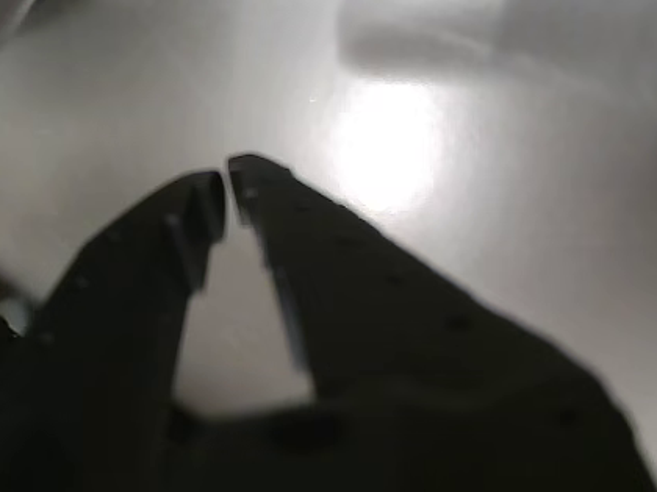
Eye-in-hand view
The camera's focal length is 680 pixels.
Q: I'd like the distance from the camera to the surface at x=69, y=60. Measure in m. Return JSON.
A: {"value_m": 0.173}
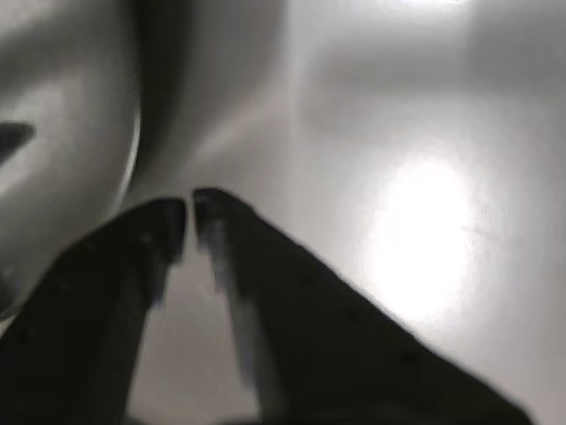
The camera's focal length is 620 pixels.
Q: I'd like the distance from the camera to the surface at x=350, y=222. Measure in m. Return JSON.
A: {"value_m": 0.157}
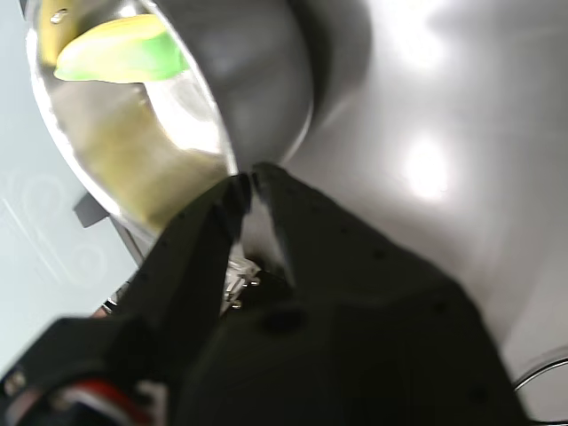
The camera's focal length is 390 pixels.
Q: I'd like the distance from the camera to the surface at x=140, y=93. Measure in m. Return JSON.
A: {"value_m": 0.304}
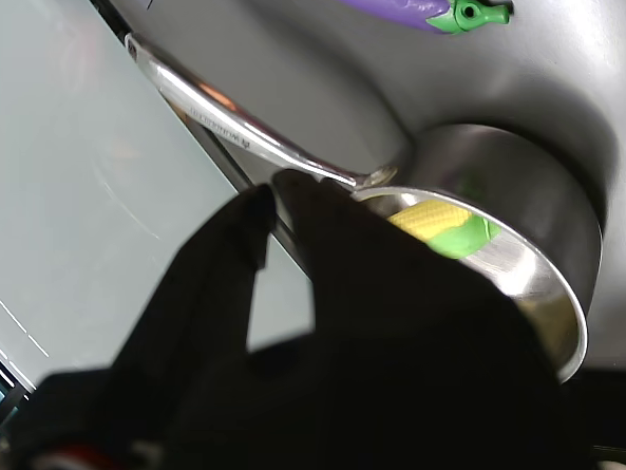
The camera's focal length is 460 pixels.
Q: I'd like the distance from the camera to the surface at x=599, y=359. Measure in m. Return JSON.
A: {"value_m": 0.371}
